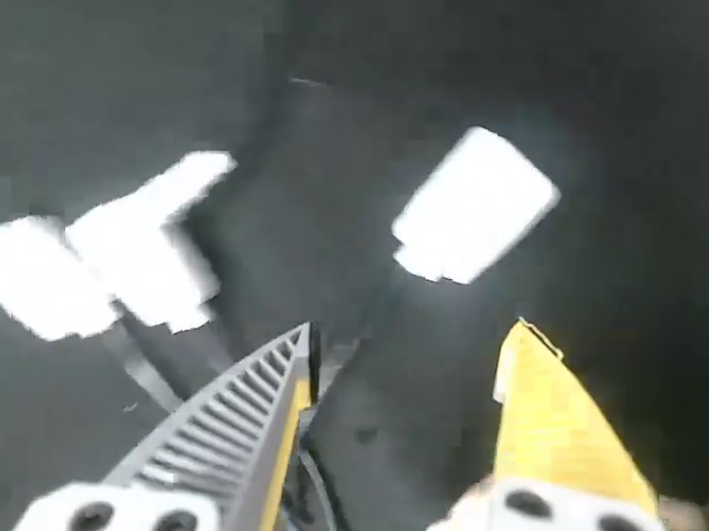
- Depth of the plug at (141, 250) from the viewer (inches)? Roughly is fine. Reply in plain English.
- The camera is separated from the plug at (141, 250) by 8 in.
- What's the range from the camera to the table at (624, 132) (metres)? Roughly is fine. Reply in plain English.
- The camera sees the table at (624, 132) at a depth of 0.19 m.
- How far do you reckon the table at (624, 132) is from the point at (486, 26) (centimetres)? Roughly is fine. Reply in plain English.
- Measured in 3D, the distance from the table at (624, 132) to the point at (486, 26) is 6 cm.
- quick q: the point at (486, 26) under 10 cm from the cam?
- no
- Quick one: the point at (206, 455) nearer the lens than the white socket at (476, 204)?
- yes
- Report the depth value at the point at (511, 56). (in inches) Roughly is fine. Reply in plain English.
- Looking through the camera, the point at (511, 56) is about 8 in away.
